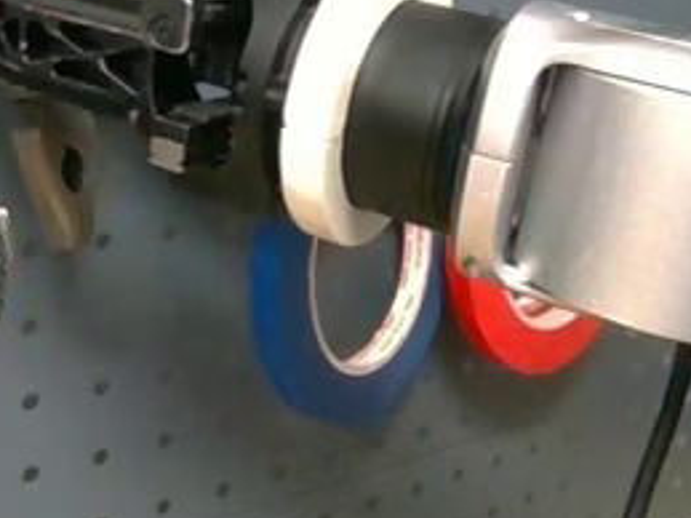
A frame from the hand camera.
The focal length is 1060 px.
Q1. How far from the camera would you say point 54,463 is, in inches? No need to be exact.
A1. I'd say 14 in.

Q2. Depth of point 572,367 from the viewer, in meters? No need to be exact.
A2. Estimated at 0.51 m.

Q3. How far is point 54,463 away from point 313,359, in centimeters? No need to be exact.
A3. I get 9 cm.

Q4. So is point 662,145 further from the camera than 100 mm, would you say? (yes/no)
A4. Yes

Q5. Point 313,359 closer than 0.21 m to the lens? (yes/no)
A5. No

